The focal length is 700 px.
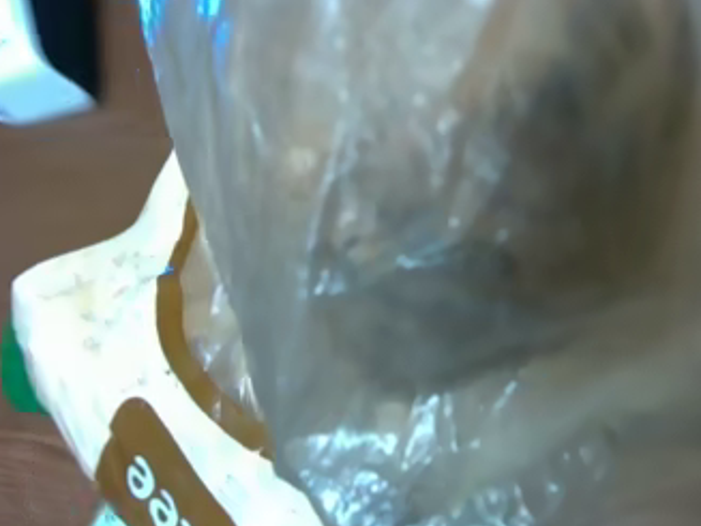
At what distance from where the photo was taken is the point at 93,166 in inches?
20.16

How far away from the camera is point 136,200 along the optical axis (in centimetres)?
49.0

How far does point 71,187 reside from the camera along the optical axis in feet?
1.704

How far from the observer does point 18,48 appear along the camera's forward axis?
0.462 meters
